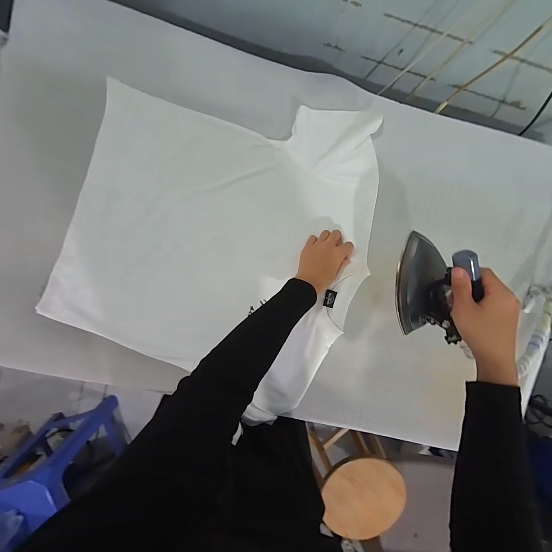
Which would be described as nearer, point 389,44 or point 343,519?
point 389,44

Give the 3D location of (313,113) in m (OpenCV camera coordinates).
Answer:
(0.080, -0.343, 0.551)

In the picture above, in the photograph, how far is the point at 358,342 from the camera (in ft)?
2.099

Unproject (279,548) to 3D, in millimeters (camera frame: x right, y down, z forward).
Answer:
(4, 385, 368)

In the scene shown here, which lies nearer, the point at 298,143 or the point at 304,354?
the point at 298,143

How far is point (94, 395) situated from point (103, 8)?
1.743 meters

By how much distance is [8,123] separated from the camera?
0.546 metres

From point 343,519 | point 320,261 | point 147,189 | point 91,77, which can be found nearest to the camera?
point 320,261

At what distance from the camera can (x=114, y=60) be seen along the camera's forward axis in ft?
2.024

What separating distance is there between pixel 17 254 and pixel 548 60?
115.4 centimetres

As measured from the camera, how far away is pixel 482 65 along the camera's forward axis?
56.9cm

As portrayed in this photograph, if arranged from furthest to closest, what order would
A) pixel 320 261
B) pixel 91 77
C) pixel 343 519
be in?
pixel 343 519
pixel 91 77
pixel 320 261

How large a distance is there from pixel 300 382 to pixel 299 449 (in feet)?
0.482

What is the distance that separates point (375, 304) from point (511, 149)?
0.492 metres

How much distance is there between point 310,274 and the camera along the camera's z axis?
50.2cm

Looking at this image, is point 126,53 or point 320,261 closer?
point 320,261

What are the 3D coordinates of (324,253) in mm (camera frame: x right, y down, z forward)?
(95, -45, 512)

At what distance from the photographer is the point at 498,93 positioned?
65.0cm

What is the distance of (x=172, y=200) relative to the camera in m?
0.569

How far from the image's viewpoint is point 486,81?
2.064ft

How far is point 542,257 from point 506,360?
48.2cm

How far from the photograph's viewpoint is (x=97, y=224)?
0.567 meters

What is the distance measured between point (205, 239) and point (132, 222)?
162 millimetres
